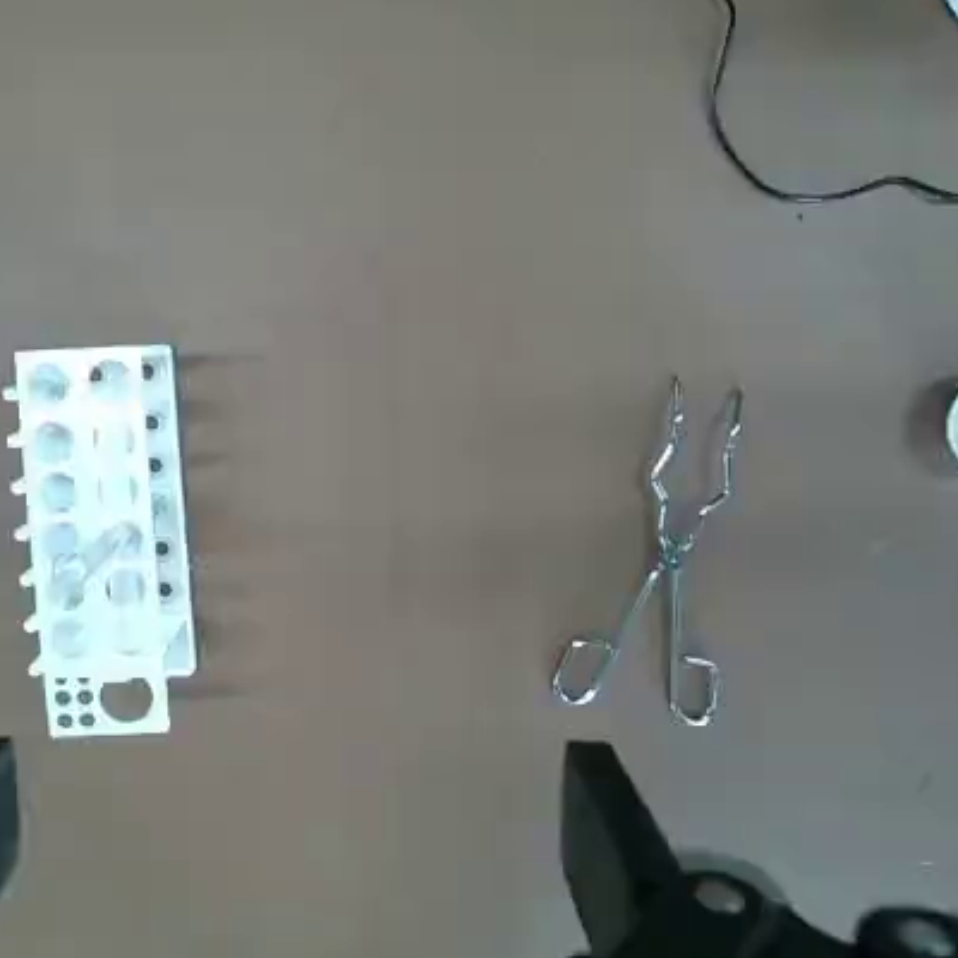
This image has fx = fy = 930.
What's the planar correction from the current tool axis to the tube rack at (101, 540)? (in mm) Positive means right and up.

[-135, -45]

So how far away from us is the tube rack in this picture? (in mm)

520

